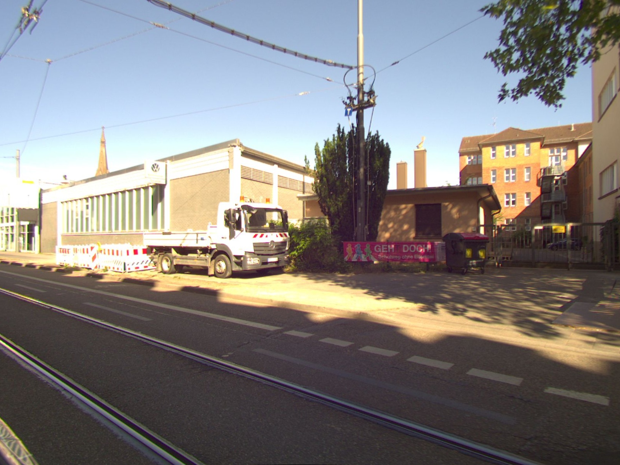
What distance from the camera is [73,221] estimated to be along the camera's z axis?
102ft

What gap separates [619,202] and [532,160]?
5644 centimetres

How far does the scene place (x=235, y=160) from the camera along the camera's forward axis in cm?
1806

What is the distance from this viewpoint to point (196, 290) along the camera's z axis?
35.7 feet

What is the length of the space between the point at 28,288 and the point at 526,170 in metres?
74.2

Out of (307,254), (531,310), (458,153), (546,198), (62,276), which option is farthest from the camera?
(458,153)

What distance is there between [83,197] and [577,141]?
74.8 metres

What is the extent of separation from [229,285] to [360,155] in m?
6.73

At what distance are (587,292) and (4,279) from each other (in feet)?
65.6

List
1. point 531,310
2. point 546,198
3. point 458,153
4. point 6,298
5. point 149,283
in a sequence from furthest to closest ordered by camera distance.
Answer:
point 458,153
point 546,198
point 149,283
point 6,298
point 531,310

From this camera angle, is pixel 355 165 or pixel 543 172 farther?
pixel 543 172

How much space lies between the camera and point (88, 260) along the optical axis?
1790 centimetres

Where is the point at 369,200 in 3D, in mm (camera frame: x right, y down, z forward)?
(2294, -1218, 15100)

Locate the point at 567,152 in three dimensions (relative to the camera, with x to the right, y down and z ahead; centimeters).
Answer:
(4524, -1361, 6928)

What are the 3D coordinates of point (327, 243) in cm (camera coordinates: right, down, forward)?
(66, 40, 1458)

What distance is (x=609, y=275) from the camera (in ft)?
46.2

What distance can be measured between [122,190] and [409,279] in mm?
20596

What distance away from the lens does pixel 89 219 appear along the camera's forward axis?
95.6 ft

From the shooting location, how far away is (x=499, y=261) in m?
16.3

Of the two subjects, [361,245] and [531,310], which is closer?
[531,310]

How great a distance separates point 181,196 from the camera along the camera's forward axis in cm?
2096

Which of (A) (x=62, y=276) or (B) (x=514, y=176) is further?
(B) (x=514, y=176)

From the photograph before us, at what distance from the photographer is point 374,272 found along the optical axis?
14145 mm
